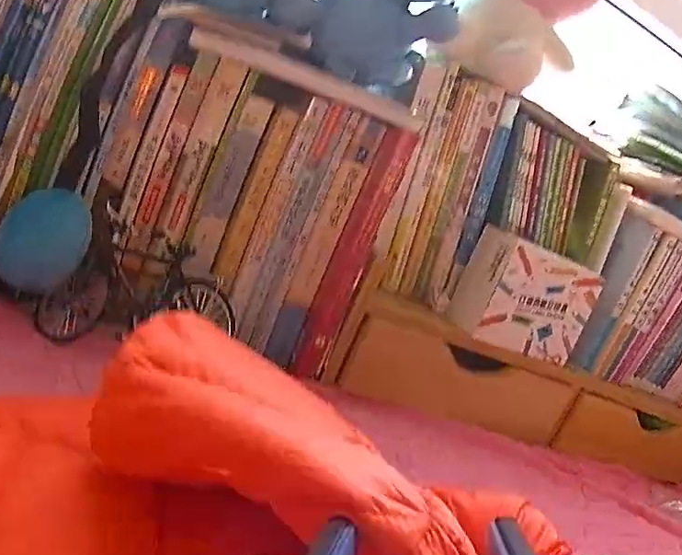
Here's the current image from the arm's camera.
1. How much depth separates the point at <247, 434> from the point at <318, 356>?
about 374 mm
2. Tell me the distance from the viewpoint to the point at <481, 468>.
about 493 mm
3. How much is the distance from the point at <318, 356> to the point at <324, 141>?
about 171 mm
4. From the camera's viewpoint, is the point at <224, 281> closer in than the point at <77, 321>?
nope
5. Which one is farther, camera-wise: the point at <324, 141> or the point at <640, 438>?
the point at <640, 438>
